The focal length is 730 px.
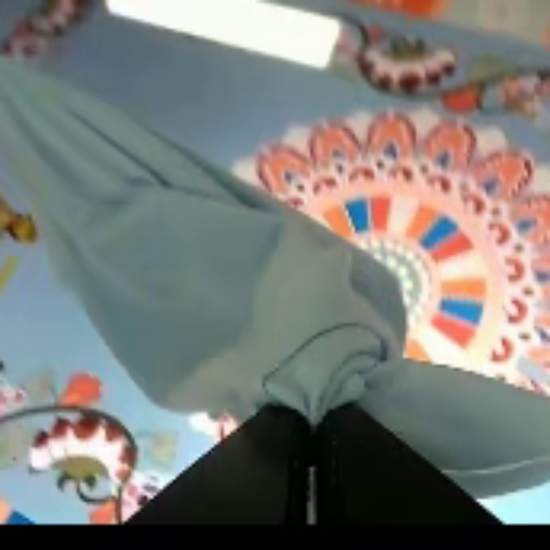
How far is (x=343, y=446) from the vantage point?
0.130 metres

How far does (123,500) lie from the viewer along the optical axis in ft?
2.317

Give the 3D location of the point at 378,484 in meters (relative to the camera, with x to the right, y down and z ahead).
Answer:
(0.016, 0.032, 0.111)

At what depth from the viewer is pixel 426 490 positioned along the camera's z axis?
10.9 centimetres

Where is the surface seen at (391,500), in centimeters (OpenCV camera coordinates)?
(1.7, 3.3, 10.5)

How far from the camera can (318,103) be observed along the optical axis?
0.908 metres

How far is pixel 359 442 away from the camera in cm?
12.8

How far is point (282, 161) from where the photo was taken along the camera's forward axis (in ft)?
2.870

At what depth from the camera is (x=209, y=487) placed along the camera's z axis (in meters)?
0.109

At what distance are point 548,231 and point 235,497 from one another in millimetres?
731

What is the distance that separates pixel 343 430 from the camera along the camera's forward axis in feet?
0.446

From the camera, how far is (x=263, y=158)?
2.894 feet

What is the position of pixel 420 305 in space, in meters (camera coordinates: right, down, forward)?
(0.150, 0.031, 0.757)
